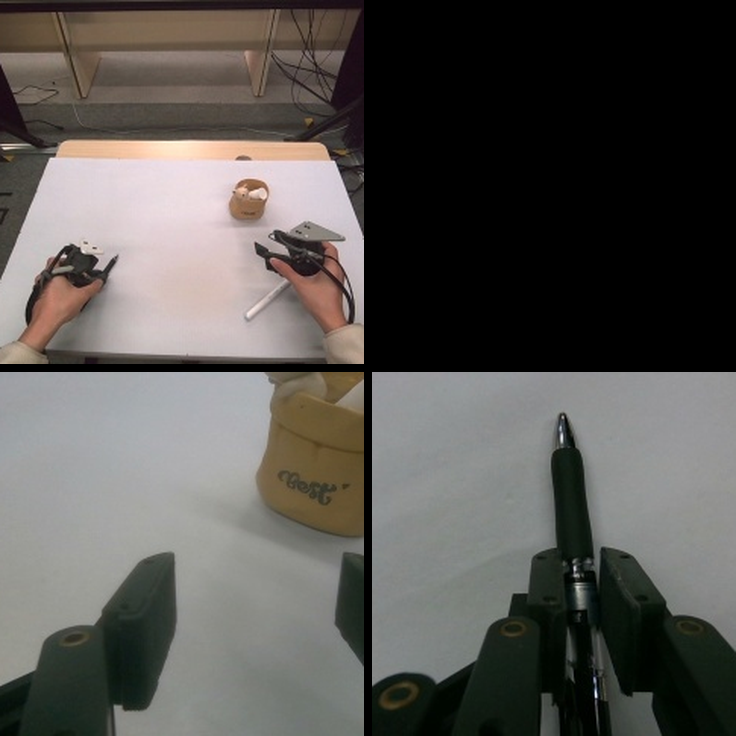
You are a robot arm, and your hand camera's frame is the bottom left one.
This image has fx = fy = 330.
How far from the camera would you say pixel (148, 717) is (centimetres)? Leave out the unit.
14.0
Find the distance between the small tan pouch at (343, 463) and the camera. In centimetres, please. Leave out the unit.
15.0
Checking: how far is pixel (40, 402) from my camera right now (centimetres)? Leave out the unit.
36.8
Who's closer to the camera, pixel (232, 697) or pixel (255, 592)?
pixel (232, 697)
